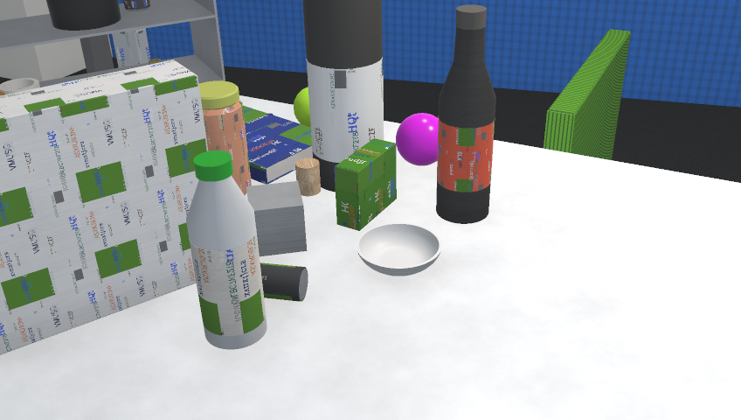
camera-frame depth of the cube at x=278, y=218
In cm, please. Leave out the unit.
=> 76.9
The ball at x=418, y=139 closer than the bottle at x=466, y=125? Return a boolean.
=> False
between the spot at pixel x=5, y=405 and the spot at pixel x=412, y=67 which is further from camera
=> spot at pixel x=412, y=67
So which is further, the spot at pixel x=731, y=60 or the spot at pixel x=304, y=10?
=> spot at pixel x=731, y=60
